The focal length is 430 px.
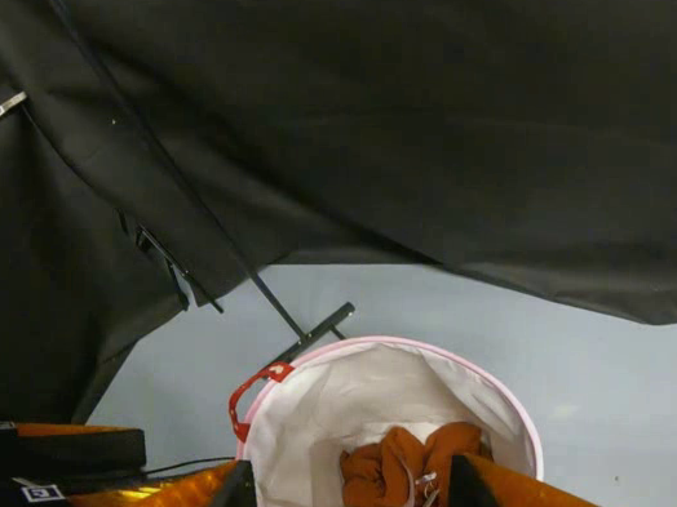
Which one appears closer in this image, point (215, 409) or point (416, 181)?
point (416, 181)

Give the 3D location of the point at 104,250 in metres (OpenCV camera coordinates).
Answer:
(-0.685, -0.023, 1.070)

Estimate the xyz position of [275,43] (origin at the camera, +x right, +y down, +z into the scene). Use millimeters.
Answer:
(-98, -379, 568)

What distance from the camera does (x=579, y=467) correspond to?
0.716m

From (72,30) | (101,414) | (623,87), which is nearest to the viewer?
(623,87)

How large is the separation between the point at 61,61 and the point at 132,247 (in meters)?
0.682

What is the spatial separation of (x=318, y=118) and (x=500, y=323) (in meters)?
0.717

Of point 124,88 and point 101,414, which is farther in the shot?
point 101,414

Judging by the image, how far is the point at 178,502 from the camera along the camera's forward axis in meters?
0.102

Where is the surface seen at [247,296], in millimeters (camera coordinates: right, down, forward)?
(-291, 152, 1289)

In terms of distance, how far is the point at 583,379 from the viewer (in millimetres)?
845

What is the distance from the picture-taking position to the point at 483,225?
80.5cm

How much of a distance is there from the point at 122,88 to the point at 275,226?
0.511 meters

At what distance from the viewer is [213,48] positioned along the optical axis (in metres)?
0.594

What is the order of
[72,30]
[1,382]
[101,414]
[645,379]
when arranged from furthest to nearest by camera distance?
[101,414]
[1,382]
[645,379]
[72,30]

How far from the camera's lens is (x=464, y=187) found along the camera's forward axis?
73.6cm

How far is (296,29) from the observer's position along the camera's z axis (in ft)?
1.767

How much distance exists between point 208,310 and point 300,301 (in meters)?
0.345

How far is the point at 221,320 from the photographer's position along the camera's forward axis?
4.164 ft

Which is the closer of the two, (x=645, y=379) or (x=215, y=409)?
(x=645, y=379)

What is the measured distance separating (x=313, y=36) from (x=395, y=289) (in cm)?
77.3

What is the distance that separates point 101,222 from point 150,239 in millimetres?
158

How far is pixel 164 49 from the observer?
23.89 inches
